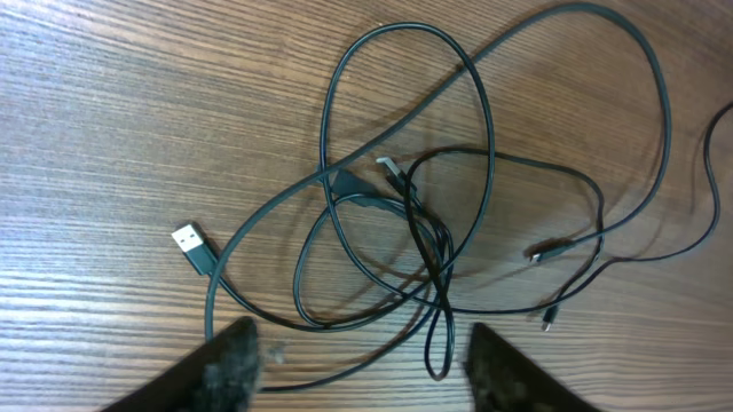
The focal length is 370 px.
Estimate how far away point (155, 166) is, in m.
0.189
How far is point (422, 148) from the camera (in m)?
0.232
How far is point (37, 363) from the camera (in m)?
0.205
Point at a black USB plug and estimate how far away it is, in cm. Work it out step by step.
Position in the image: (189, 239)
Opposite edges: (181, 228), (211, 271)
Apparent size = sqrt((211 - 181)^2 + (271 - 228)^2) = 52 px
Actual size ≈ 3.0 cm
Depth = focal length * actual size / apparent size = 370 * 3.0 / 52 = 21.3 cm
